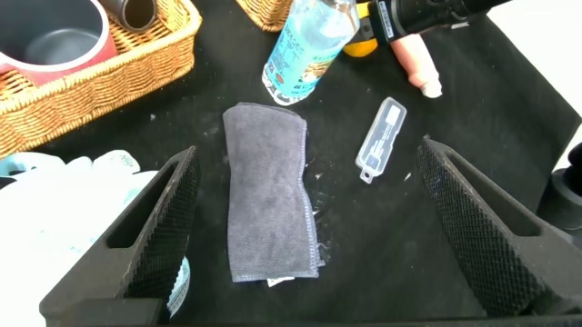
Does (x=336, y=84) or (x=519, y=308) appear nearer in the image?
(x=519, y=308)

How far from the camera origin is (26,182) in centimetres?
18.5

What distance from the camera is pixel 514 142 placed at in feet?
1.649

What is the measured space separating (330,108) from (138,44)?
242mm

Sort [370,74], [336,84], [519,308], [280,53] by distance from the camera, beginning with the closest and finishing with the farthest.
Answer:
[519,308], [280,53], [336,84], [370,74]

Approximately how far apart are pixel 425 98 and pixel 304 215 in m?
0.305

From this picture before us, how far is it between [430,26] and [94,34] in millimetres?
359

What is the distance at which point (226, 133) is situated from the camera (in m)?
0.307

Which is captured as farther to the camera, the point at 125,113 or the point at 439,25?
the point at 439,25

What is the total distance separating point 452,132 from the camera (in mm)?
457

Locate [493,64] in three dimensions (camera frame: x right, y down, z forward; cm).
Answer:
(40.8, -19.4, 57.0)

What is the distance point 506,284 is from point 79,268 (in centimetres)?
10.5

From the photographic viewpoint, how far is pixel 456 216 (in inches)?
3.71

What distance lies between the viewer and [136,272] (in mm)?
70

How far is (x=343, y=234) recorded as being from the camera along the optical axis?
1.082 feet

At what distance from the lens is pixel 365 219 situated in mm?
346

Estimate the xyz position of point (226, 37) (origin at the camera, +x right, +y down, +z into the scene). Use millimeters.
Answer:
(-76, -163, 381)

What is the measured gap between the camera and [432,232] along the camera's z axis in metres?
0.372

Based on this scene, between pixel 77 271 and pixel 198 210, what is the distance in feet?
0.737

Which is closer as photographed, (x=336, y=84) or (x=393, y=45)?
(x=336, y=84)

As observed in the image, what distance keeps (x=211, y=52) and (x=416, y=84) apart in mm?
311

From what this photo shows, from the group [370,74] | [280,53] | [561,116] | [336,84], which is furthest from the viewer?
[561,116]

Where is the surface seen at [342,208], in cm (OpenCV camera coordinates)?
(6.6, 5.3, 34.2)
